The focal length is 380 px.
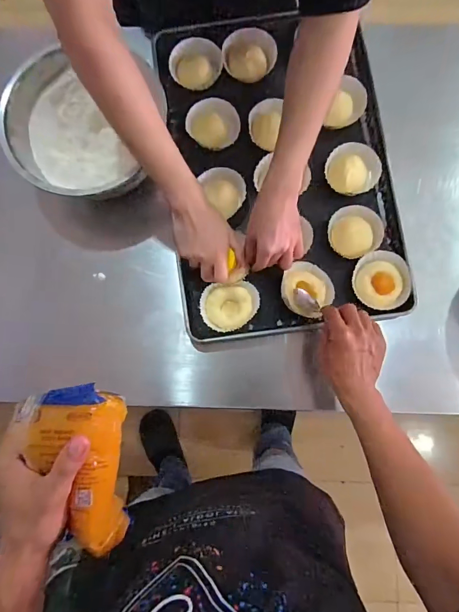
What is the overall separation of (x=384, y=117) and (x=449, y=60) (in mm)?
322

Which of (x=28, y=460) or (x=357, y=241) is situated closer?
(x=28, y=460)

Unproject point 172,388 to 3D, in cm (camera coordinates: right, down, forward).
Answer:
(-12.4, 17.8, 81.3)

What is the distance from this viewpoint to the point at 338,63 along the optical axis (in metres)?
0.532

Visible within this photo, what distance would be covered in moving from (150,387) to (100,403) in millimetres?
504

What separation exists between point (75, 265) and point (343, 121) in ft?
1.941

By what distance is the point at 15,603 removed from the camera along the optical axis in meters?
0.324

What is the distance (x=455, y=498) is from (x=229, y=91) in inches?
68.92

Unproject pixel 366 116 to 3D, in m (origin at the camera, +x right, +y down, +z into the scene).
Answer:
(0.256, -0.354, 0.707)

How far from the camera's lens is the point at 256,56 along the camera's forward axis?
2.339 ft

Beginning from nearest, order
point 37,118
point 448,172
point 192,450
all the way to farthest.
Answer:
1. point 37,118
2. point 192,450
3. point 448,172

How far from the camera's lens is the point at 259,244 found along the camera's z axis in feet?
1.965

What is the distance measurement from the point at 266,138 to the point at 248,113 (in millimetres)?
69

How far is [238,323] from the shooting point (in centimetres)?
66.2

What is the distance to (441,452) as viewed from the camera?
1.661 m

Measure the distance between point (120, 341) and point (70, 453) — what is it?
48.4cm

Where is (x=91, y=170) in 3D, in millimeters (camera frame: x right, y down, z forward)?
(-247, -242, 676)

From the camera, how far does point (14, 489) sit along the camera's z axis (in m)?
0.327

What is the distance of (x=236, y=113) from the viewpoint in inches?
27.47

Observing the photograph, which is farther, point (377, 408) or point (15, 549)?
point (377, 408)

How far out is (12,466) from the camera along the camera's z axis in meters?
0.334

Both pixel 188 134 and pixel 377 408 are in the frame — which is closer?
pixel 377 408

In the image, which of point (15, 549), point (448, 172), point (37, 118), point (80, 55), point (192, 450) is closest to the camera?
point (15, 549)
